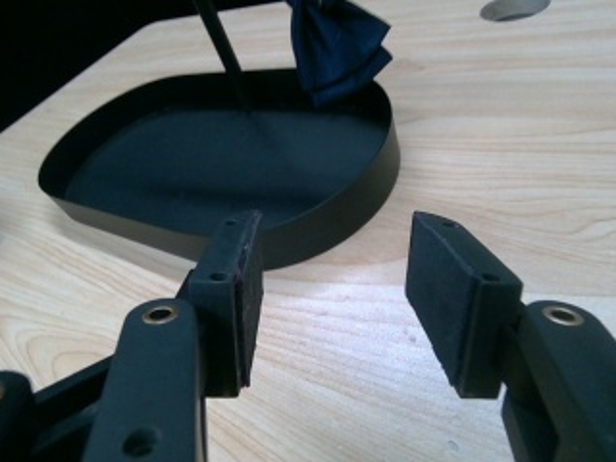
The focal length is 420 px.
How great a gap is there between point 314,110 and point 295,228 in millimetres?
142

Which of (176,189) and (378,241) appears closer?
(378,241)

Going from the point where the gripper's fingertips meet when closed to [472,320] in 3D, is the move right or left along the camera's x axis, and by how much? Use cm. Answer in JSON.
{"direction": "right", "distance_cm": 2.2}

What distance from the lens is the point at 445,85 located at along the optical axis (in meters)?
0.285

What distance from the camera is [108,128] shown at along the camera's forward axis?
38.8 cm

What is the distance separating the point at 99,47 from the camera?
3.882 feet

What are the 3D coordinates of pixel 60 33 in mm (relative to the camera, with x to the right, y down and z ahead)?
(-654, -523, 1088)

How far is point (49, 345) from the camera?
232 millimetres

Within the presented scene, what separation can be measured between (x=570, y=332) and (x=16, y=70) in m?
1.275

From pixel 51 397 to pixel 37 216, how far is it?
33.8 cm

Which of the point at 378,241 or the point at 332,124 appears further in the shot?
the point at 332,124

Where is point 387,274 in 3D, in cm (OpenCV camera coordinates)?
(3.7, 2.0, 19.5)

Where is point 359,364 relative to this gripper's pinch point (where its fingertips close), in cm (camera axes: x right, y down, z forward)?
(1.3, 4.8, 5.7)

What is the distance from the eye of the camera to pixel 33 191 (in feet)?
1.234

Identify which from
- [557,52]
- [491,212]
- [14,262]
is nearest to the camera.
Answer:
[491,212]

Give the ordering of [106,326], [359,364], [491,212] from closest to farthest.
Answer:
1. [359,364]
2. [491,212]
3. [106,326]

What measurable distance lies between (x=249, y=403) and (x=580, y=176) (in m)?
0.183

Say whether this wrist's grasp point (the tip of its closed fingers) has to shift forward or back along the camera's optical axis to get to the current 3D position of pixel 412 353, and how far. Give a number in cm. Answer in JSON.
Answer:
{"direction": "forward", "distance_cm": 5.3}

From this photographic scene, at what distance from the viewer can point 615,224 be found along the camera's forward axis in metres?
0.177

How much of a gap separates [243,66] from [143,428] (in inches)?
16.49

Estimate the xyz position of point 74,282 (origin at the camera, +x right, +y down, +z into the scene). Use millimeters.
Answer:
(-149, 33, 264)

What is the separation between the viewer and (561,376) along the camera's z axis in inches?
2.21

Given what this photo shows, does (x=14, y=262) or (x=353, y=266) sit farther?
(x=14, y=262)

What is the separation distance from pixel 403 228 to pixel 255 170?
11.7 centimetres

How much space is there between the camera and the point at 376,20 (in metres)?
0.206

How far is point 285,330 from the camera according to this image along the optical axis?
0.627 ft

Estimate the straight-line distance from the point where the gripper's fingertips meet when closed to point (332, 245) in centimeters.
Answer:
10.2
